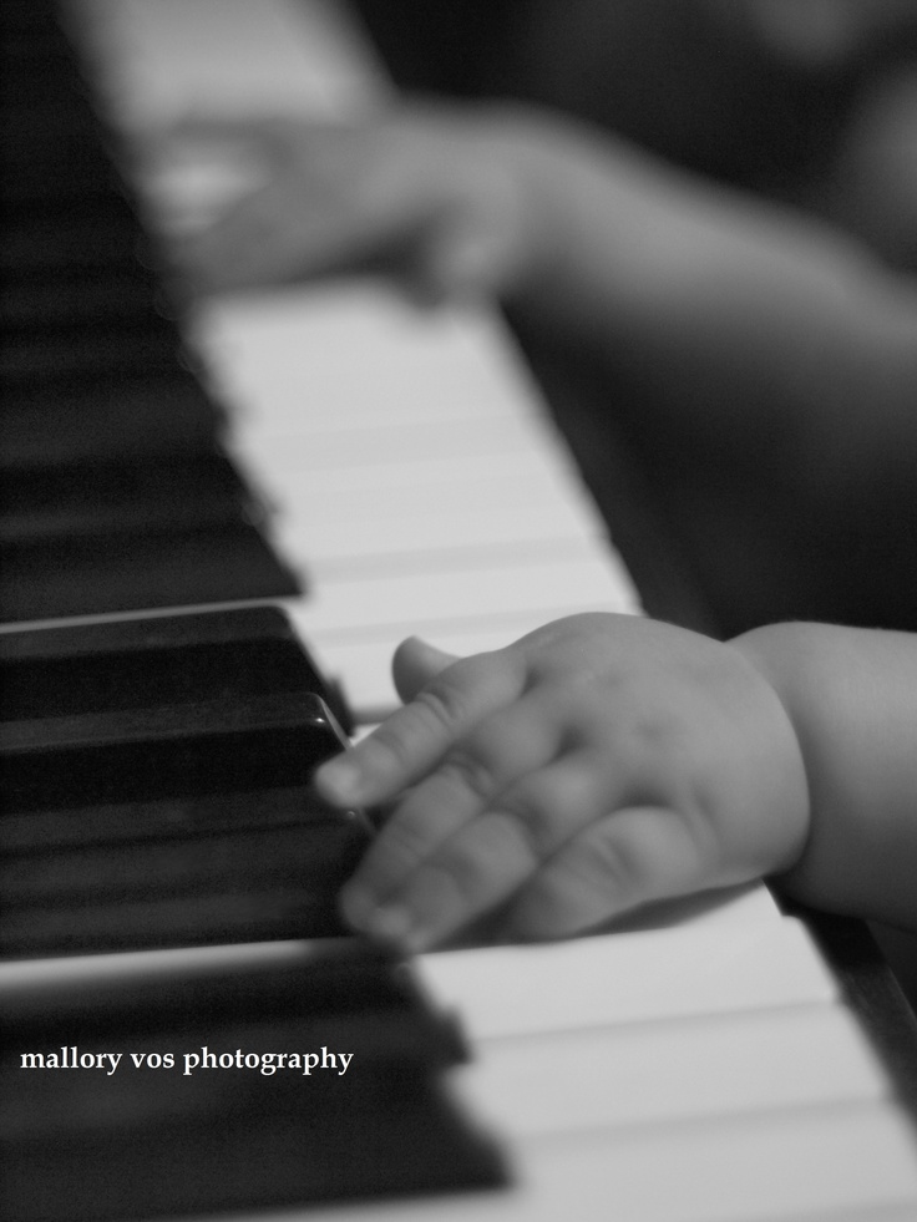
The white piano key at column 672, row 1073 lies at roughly 262 mm from the camera.
